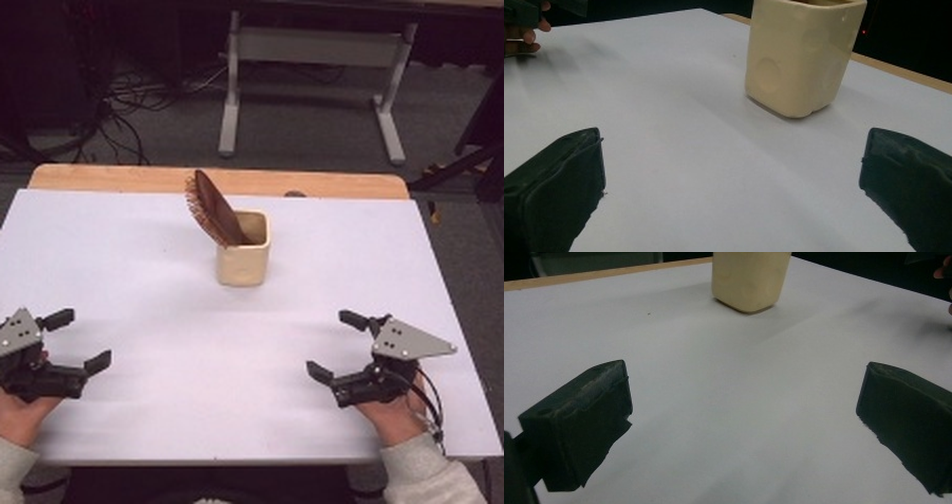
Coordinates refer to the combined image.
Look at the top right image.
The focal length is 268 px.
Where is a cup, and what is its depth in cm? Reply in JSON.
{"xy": [802, 52], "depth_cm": 22.2}
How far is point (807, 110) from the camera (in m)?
0.256
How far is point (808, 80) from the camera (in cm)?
23.5
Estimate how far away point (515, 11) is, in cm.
31.5
